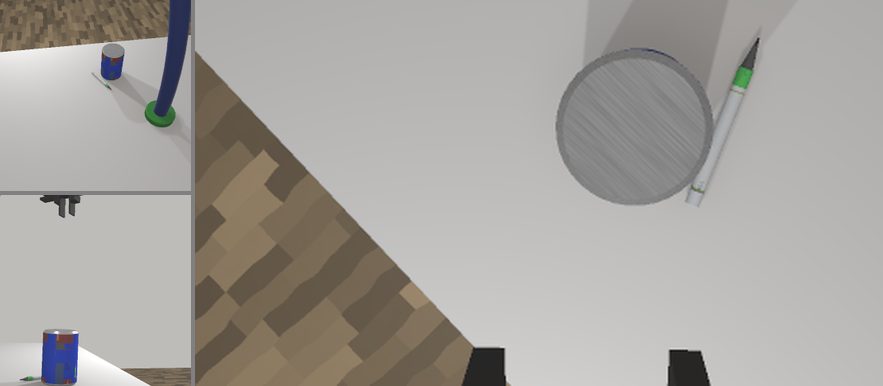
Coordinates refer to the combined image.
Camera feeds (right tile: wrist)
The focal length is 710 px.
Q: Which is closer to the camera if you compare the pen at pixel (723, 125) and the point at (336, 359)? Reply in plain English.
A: Of the pen at pixel (723, 125) and the point at (336, 359), the lower depth value goes to the pen at pixel (723, 125).
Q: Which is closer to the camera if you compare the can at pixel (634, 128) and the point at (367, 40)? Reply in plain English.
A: Of the can at pixel (634, 128) and the point at (367, 40), the lower depth value goes to the can at pixel (634, 128).
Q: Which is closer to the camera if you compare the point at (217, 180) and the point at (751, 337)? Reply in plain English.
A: Of the point at (217, 180) and the point at (751, 337), the lower depth value goes to the point at (751, 337).
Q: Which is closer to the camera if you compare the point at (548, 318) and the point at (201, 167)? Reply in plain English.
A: Of the point at (548, 318) and the point at (201, 167), the lower depth value goes to the point at (548, 318).
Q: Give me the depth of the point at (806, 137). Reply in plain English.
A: From the viewpoint of this photo, the point at (806, 137) is 42.1 cm away.
